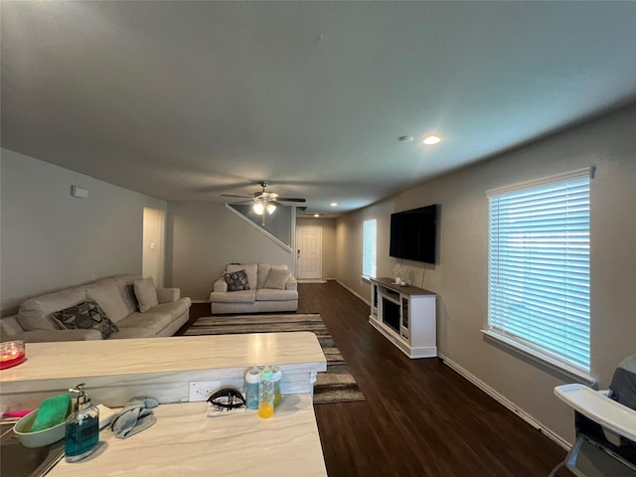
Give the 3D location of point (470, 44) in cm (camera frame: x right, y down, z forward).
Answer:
(66, -84, 110)

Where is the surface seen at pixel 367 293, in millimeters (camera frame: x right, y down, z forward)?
(1210, 1357, 6262)

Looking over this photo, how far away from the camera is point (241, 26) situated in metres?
1.03

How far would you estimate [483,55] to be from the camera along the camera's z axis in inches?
45.9

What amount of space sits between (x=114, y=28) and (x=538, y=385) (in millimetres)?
3541

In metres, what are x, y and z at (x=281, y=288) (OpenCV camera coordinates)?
(-0.79, 1.10, 5.56)

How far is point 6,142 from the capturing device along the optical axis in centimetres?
231

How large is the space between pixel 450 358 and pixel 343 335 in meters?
1.57

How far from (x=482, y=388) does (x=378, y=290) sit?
2.19m

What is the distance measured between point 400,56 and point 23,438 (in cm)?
200

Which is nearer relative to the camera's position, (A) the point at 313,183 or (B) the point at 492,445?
(B) the point at 492,445

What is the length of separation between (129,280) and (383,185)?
4.22m

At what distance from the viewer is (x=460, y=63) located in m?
1.22

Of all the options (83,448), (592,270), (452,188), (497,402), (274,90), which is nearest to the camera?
(83,448)

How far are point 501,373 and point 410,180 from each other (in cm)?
247

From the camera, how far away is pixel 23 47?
1153 millimetres

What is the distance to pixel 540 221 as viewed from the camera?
2154 millimetres

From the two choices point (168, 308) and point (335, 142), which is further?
point (168, 308)

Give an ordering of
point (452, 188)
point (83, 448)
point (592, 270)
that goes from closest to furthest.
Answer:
point (83, 448), point (592, 270), point (452, 188)

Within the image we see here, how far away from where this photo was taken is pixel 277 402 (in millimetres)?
1023

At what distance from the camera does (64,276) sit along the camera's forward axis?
3131 millimetres

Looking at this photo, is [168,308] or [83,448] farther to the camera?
[168,308]

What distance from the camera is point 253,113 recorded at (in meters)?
1.75
